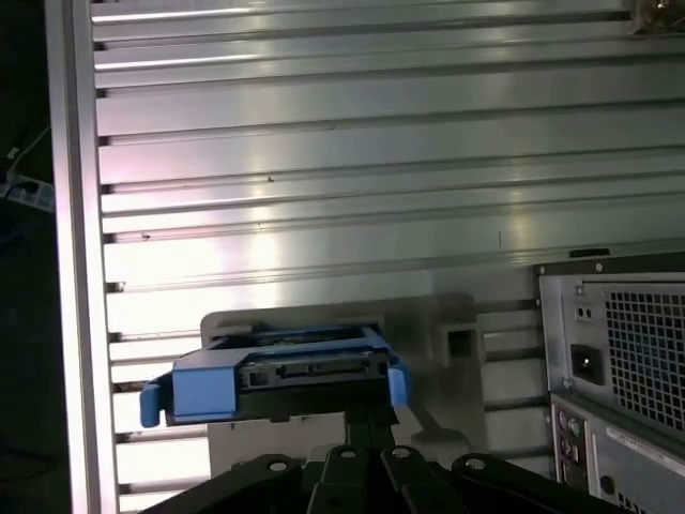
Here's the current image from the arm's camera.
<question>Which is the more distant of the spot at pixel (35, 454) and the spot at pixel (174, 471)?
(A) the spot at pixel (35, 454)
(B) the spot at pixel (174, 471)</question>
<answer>A</answer>
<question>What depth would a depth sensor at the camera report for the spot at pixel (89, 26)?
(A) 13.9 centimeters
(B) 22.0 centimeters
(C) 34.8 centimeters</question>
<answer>C</answer>
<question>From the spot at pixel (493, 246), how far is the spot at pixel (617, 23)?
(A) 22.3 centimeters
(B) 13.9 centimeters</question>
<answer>A</answer>
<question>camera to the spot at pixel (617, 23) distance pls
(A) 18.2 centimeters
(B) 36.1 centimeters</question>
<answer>B</answer>
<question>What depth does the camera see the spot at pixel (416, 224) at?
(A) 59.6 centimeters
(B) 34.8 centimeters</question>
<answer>B</answer>
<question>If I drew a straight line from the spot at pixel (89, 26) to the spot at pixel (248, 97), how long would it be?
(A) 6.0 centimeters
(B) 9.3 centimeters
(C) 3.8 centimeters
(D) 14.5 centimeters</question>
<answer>D</answer>
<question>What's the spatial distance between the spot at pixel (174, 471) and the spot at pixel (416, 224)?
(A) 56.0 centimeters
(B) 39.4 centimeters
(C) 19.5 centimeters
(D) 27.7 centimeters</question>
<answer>D</answer>
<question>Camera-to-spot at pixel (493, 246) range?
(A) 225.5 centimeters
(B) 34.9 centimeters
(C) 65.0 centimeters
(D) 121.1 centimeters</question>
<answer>B</answer>
